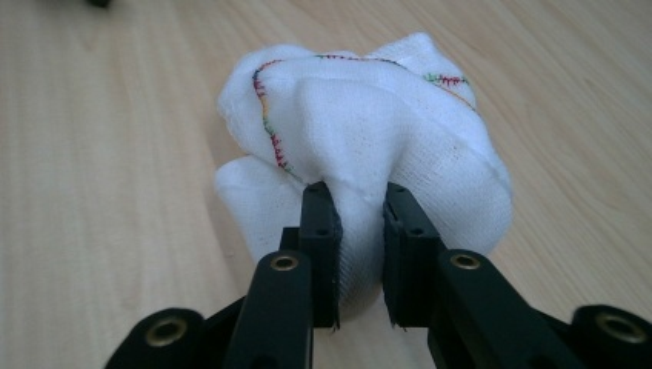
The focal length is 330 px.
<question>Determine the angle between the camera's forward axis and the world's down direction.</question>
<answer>~30 deg</answer>
